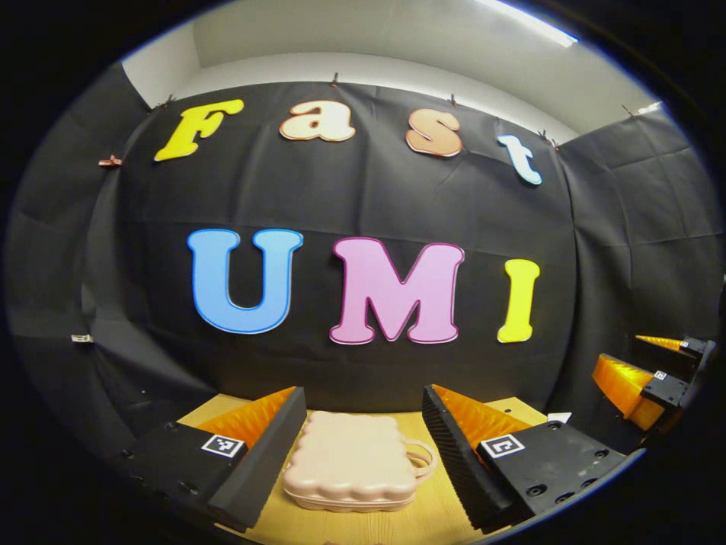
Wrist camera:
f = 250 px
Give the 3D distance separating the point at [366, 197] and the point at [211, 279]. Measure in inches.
Just about 19.7in.
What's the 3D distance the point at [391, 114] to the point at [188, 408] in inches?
Roughly 56.6in.
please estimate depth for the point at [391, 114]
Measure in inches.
About 28.0in.
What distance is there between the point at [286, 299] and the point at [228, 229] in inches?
Around 10.9in, point to point.
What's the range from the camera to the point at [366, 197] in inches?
It's about 25.7in away.
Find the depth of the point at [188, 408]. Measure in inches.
The depth is 24.1in.
